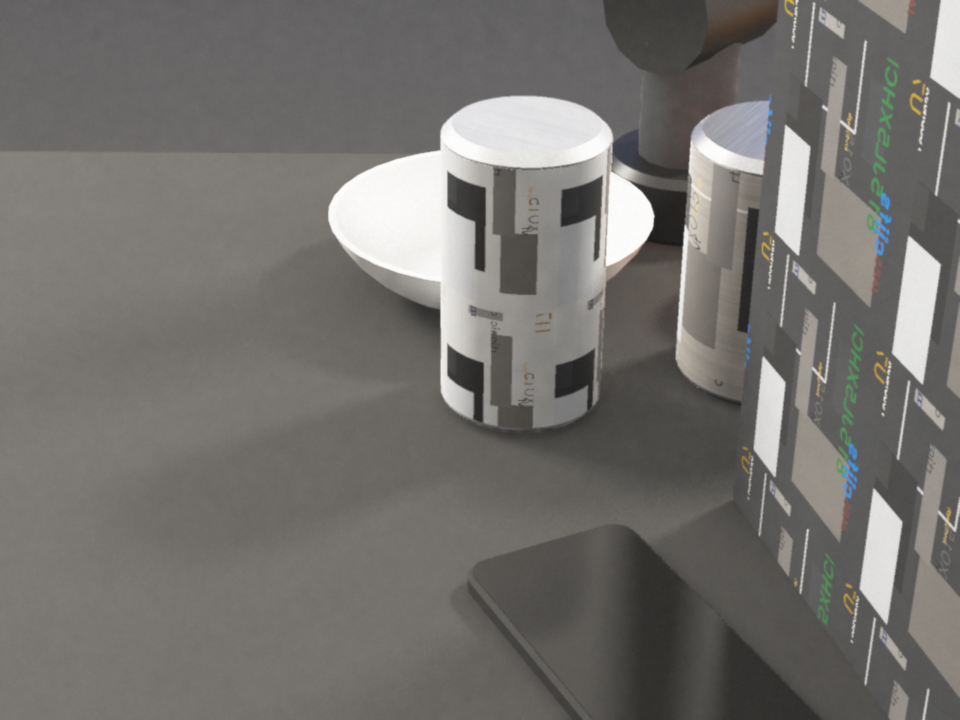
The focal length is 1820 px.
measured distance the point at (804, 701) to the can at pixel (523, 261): 204 mm
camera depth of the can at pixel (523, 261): 692 mm
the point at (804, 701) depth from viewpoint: 580 mm
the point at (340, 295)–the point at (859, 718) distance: 346 mm
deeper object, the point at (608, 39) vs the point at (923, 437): the point at (608, 39)
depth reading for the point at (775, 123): 612 mm
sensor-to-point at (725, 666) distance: 594 mm
